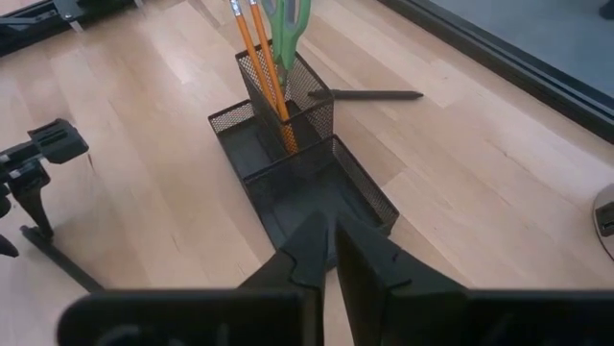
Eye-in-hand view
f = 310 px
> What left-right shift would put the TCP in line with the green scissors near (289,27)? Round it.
Left 3 cm.
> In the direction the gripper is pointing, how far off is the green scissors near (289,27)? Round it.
24 cm.
